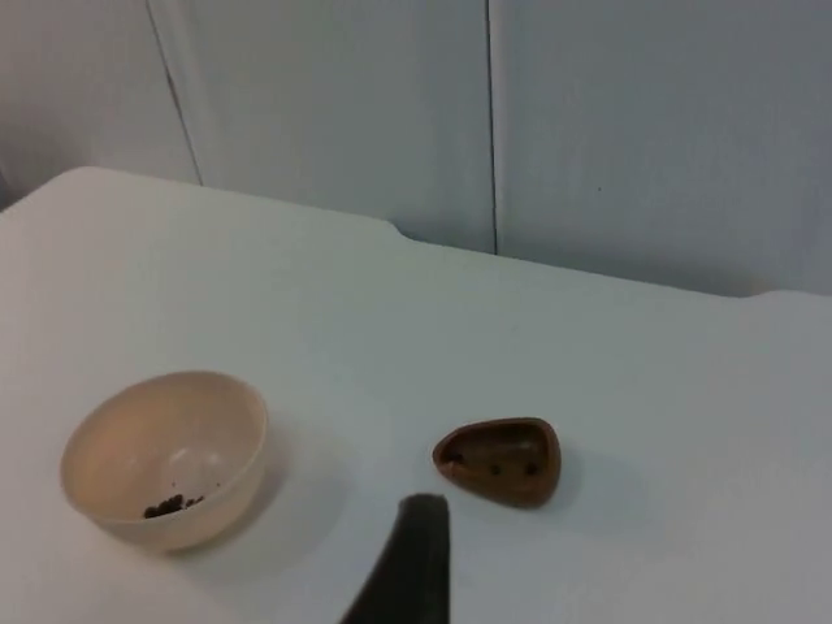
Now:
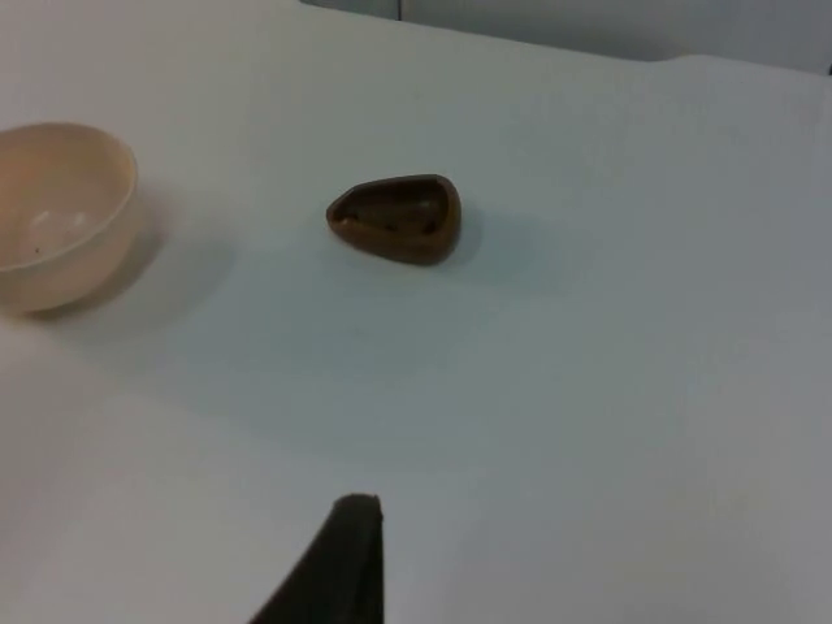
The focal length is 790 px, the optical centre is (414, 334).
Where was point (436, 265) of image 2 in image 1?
[538, 509]
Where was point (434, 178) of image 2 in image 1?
[534, 422]
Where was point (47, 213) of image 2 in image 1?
[185, 450]
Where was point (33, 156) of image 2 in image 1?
[178, 402]
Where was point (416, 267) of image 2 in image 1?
[518, 509]
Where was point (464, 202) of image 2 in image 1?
[562, 442]
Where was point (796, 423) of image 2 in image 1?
out of view
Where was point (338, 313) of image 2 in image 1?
hidden
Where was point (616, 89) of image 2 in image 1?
[706, 326]
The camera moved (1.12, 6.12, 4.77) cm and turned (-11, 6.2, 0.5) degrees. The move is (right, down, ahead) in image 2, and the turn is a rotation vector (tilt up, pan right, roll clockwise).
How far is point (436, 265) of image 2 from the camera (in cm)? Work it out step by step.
Match in image 1: (538, 509)
Lens distortion: small
With the camera's turn undone = (538, 509) rotated by (11, -6.2, -0.5) degrees = (450, 353)
Disparity in y = 353 - 265 = 88 px
Pixels from centre = 353 - 334 = 19 px
Depth = (focal length * move down - pixels from centre * move ahead) / disparity = (790 * 6.12 - 19 * 4.77) / 88 = (4834.8 - 90.63) / 88 = 4744.17 / 88 = 53.9 cm
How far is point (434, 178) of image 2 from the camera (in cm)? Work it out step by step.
Match in image 1: (534, 422)
Lens distortion: small
With the camera's turn undone = (534, 422) rotated by (11, -6.2, -0.5) degrees = (447, 269)
Disparity in y = 269 - 178 = 91 px
Pixels from centre = 269 - 334 = -65 px
Depth = (focal length * move down - pixels from centre * move ahead) / disparity = (790 * 6.12 - (-65) * 4.77) / 91 = (4834.8 - (-310.05)) / 91 = 5144.85 / 91 = 56.5 cm
